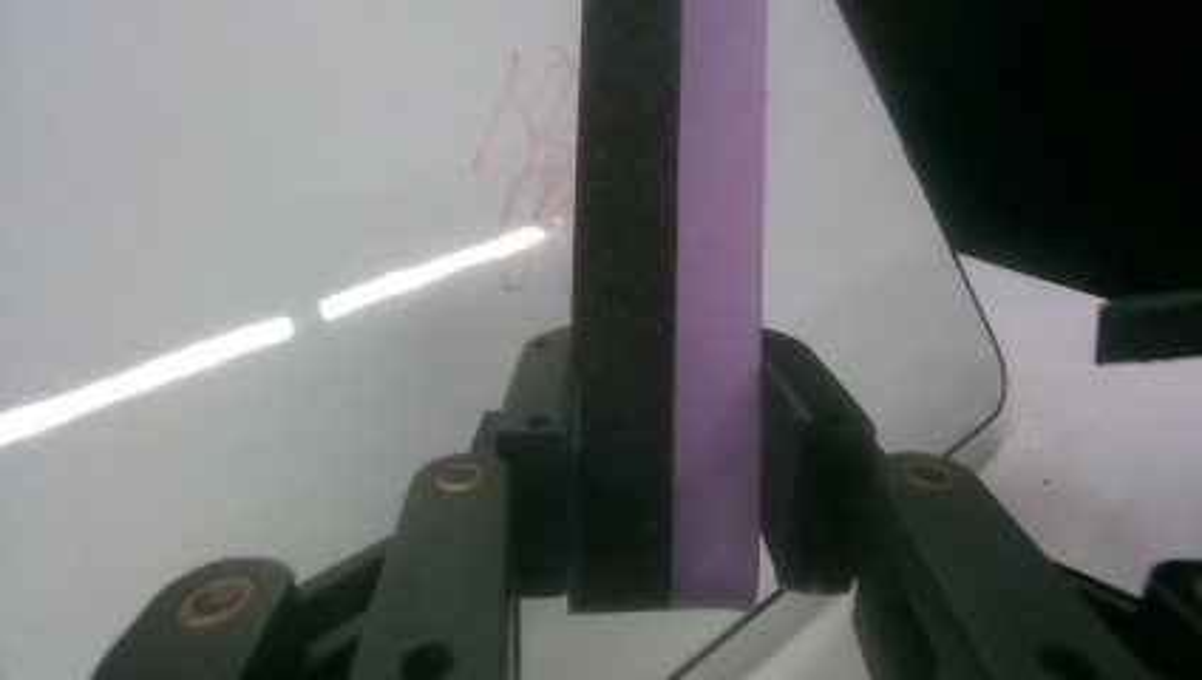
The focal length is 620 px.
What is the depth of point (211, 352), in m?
0.166
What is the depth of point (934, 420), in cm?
28.7
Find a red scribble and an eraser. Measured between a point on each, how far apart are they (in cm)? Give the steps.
Red scribble: pixel (531, 157), depth ≈ 22.4 cm
Eraser: pixel (676, 284), depth ≈ 8.4 cm
Gap in the image plane ≈ 6.9 cm
Depth gap = 22.4 - 8.4 = 14.0 cm
Distance = √(gap in the image plane² + depth gap²) = √(6.9² + 14.0²) = 15.6 cm
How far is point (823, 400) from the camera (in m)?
0.078
